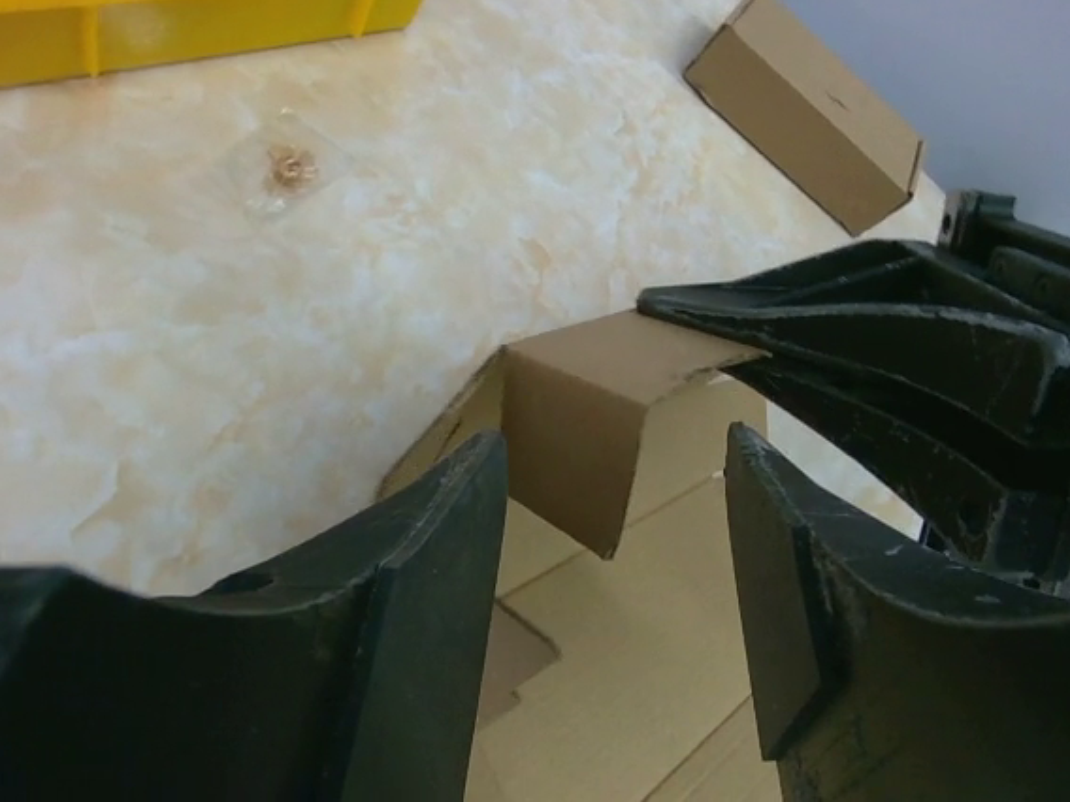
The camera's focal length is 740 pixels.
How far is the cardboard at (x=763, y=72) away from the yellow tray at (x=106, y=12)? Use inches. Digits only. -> 15.2
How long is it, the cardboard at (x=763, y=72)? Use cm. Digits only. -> 18.1
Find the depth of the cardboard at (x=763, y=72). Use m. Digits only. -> 0.509
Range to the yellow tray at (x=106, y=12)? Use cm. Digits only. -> 26.9
